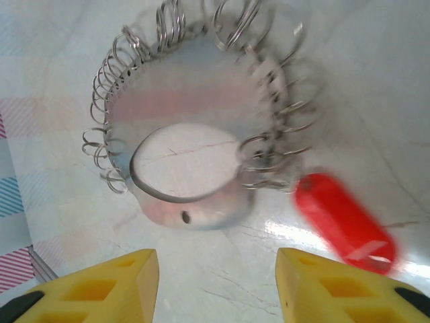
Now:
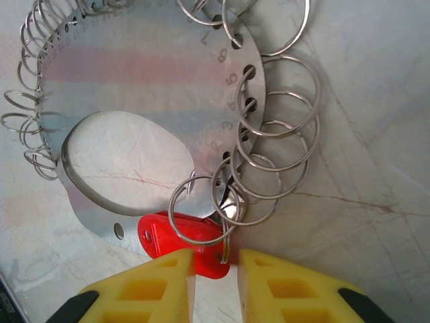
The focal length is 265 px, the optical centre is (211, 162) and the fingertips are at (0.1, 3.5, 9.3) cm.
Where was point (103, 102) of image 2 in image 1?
[163, 120]
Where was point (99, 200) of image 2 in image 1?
[164, 197]
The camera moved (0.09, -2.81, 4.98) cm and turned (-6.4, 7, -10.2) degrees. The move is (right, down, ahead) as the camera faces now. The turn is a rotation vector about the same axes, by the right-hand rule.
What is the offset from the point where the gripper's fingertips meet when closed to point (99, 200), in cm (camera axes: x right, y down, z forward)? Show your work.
Match in image 1: (164, 197)
Lens distortion: small
With the camera's turn undone = (164, 197) rotated by (6.4, -7, 10.2) degrees = (127, 156)
Shift in y = 156 - 200 = -44 px
Pixels from centre = 156 - 162 = -6 px
Depth = (focal length × move down - pixels from centre × move ahead) / shift = (265 × (-2.81) - (-6) × 4.98) / (-44) = (-744.65 - (-29.88)) / (-44) = -714.77 / (-44) = 16.2 cm
Right of the camera = (x - centre x) × depth / focal length = (99 - 211) × 16.2 / 265 = -6.8 cm
Down from the camera = (y - centre y) × depth / focal length = (200 - 162) × 16.2 / 265 = 2.3 cm
Offset = (right, down, depth) - fingertips = (-6.8, 2.3, 16.2) - (0.1, 3.5, 9.3) = (-6.9, -1.2, 6.9) cm
Between the fingers? no
